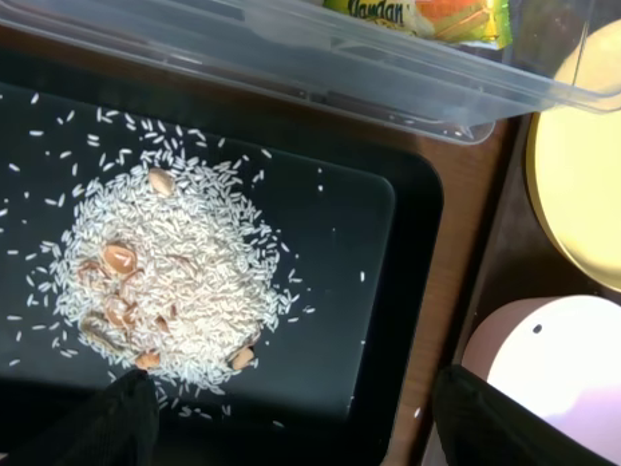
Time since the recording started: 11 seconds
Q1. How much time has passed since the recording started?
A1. 11 seconds have passed since the recording started.

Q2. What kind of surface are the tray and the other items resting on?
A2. They are resting on a brown, wood-like surface.

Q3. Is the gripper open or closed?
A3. It is open.

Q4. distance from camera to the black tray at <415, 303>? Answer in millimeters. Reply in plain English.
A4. Roughly 248 mm from the viewpoint.

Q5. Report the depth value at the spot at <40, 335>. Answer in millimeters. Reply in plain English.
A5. Estimated at 234 mm.

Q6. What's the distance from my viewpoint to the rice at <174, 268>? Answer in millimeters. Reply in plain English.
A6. Somewhere near 245 mm.

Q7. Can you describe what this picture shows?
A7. A gripper is held over a black tray with a pile of white rice mixed with some brownish pieces, next to a clear plastic bin, a yellow round object and a pale pink object.

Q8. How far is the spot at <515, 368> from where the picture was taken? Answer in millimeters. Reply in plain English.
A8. It's 302 mm away.

